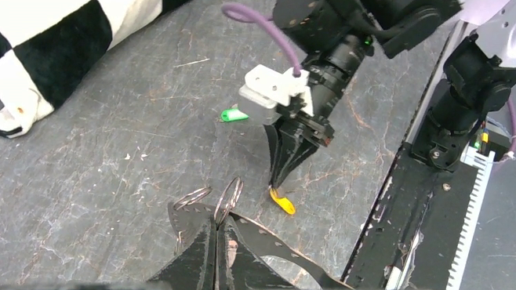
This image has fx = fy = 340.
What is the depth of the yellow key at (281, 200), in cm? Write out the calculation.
Actual size: about 4.8 cm
Endpoints: (270, 190), (295, 213)
Size in pixels = sqrt((295 - 270)^2 + (213 - 190)^2) = 34 px
Distance = focal length * actual size / size in pixels = 340 * 4.8 / 34 = 48.0 cm
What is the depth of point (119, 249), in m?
0.446
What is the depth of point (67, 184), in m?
0.495
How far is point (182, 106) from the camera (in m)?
0.575
